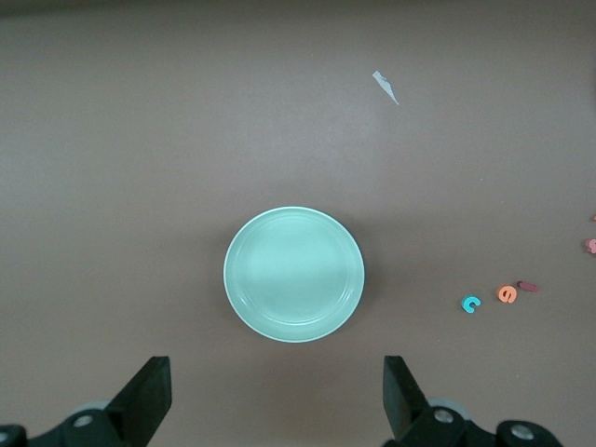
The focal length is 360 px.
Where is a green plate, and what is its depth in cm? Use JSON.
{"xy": [294, 265], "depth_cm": 52.5}
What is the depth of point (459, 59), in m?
0.480
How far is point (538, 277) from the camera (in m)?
0.520
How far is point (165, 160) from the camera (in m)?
0.513
